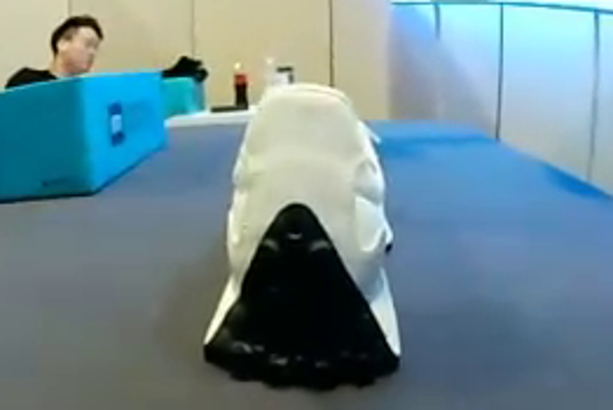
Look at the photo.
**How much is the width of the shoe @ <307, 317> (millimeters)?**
69 mm

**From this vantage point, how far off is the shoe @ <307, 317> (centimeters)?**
20.1 cm

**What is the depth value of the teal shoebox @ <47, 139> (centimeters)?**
51.3 cm

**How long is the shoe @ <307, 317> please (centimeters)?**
12.5 cm

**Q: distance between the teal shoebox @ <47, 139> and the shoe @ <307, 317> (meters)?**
0.466 m

